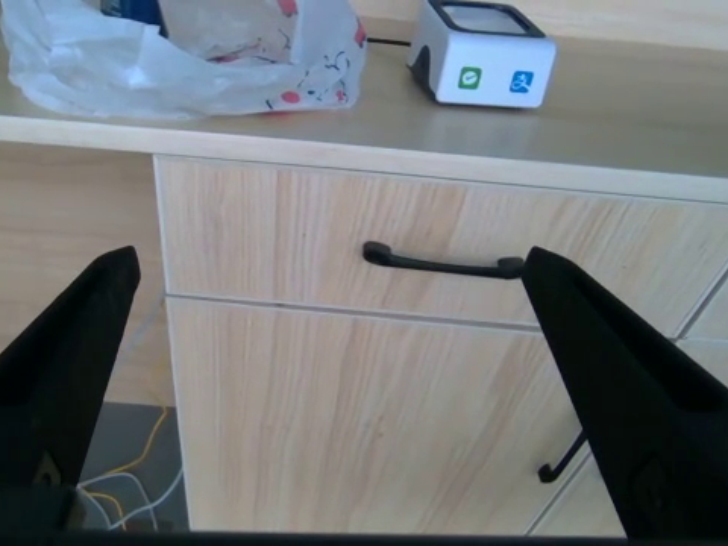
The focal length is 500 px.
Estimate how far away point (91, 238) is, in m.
0.963
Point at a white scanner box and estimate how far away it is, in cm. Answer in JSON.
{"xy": [483, 52], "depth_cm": 40.2}
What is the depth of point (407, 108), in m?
0.408
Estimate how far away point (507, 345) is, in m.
0.459
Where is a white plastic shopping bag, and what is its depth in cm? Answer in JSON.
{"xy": [276, 38], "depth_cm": 50.2}
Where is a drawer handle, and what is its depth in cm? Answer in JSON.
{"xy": [378, 255], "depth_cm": 38.6}
